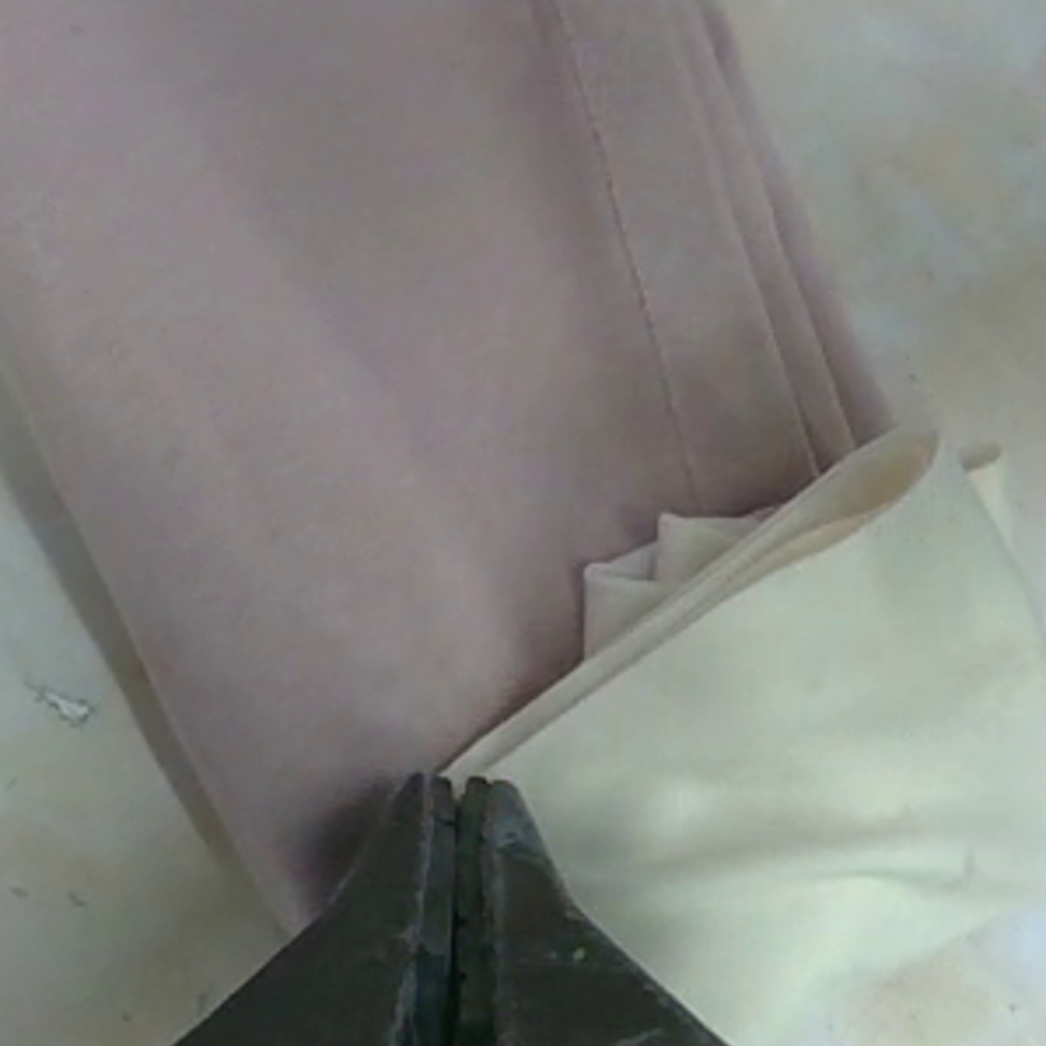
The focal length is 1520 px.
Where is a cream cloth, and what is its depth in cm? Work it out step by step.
Position in the image: (799, 767)
Edge pixels: (666, 521), (916, 954)
Span in pixels = √((916 - 666)² + (954 - 521)²) = 500 px
Physical span ≈ 5.2 cm
Depth = focal length × physical span / span in pixels = 1520 × 5.2 / 500 = 15.8 cm
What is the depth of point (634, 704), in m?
0.149
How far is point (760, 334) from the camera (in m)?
0.167
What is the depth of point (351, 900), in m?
0.111
